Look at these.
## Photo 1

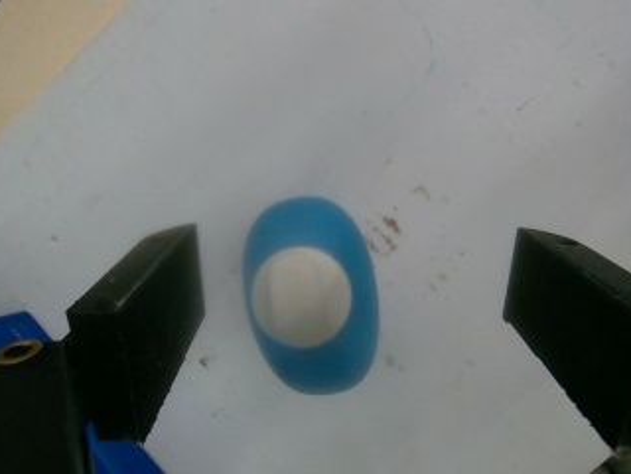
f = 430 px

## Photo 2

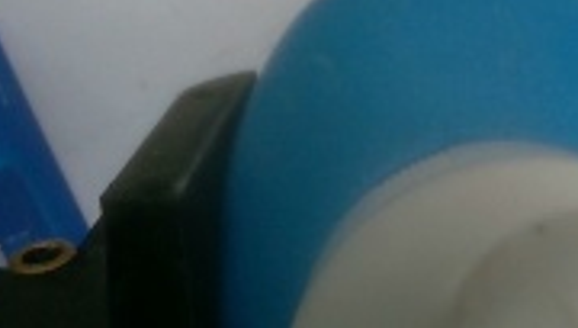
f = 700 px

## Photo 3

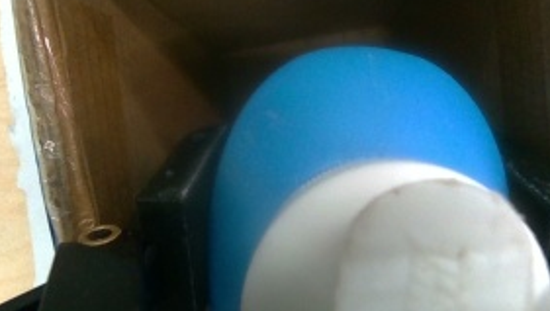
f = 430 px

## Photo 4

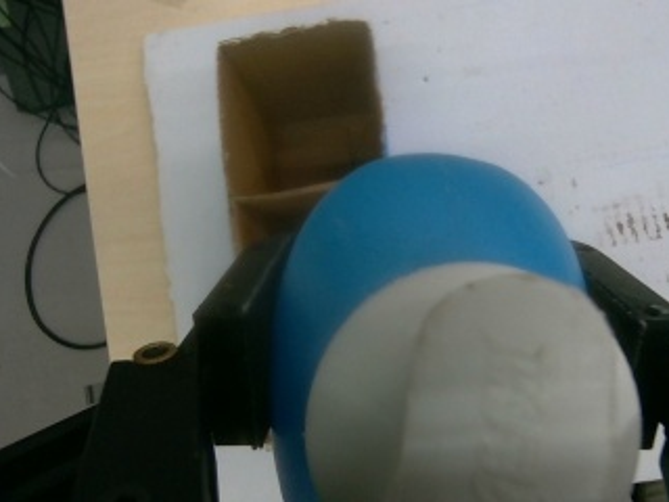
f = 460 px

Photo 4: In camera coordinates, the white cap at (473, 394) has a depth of 2 inches.
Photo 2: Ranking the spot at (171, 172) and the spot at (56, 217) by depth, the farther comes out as the spot at (56, 217).
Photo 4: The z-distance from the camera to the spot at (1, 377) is 48 inches.
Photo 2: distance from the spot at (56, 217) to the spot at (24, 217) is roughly 1 inch
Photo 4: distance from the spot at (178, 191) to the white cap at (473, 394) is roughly 18 inches
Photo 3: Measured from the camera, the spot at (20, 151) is 11 inches away.
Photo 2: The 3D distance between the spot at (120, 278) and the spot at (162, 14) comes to 12 inches.
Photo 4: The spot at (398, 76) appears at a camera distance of 17 inches.
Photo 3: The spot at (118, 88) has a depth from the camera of 4 inches.
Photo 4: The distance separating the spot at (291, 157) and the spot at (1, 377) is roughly 47 inches.
